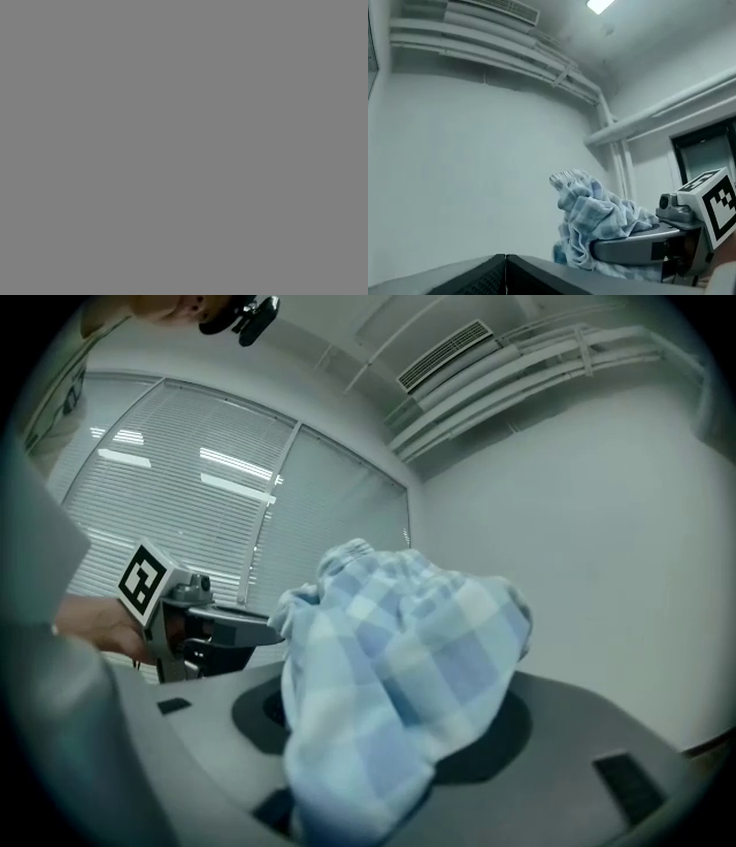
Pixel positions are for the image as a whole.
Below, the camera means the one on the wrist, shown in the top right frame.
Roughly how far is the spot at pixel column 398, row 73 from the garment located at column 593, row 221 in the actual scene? about 209 centimetres
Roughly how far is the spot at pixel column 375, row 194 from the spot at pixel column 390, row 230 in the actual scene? about 32 centimetres
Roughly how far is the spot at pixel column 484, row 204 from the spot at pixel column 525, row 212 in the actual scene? about 44 centimetres
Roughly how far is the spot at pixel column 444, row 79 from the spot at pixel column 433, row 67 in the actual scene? about 23 centimetres
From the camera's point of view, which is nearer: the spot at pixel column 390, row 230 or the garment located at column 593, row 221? the garment located at column 593, row 221
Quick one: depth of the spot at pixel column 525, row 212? about 146 centimetres
